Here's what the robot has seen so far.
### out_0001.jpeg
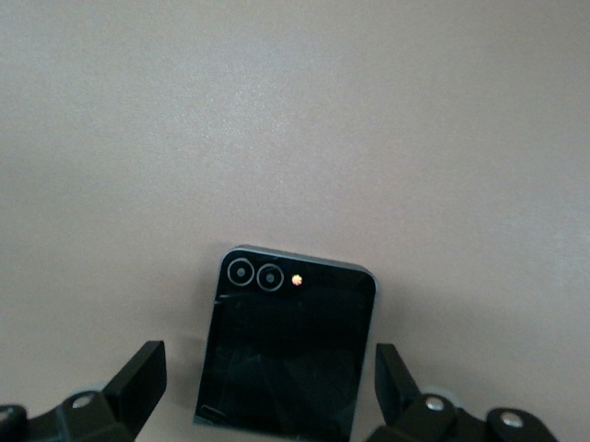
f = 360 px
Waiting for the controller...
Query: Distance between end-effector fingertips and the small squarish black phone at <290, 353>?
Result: 10 mm
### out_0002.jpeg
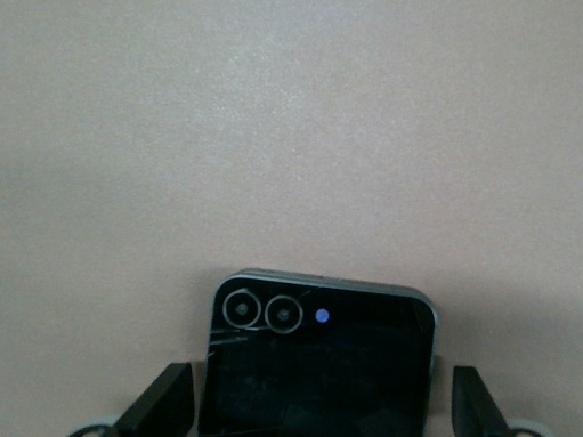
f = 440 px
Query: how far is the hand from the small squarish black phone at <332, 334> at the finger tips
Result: 35 mm
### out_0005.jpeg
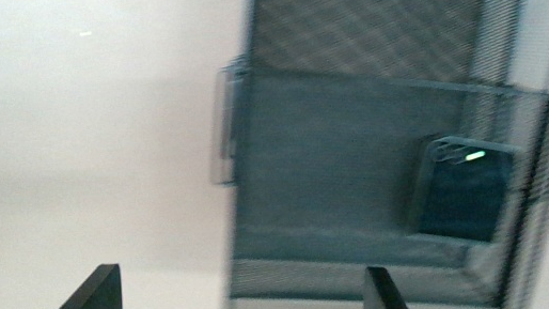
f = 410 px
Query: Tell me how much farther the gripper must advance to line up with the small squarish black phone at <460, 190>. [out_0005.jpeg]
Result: 152 mm
